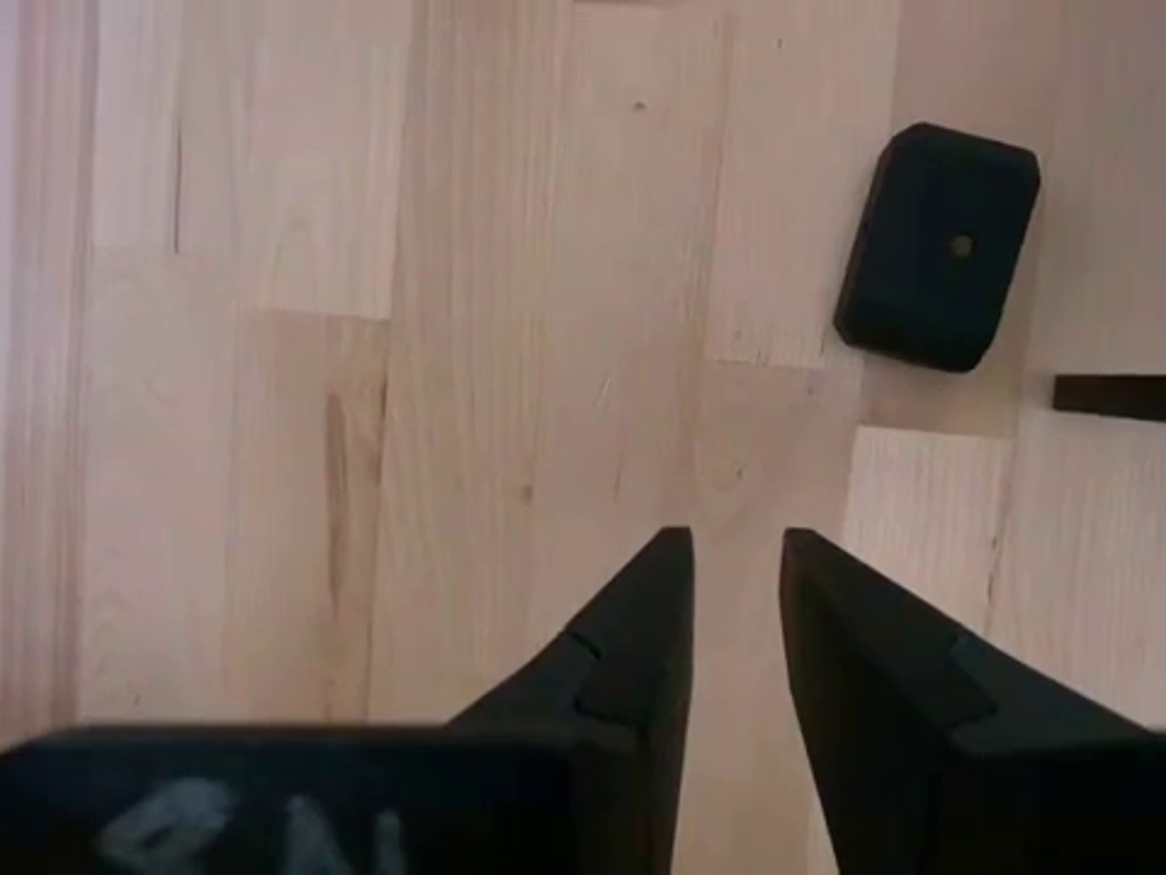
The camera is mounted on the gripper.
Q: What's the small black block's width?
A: 4.3cm
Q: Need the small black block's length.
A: 6.3cm
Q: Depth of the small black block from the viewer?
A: 20.7cm
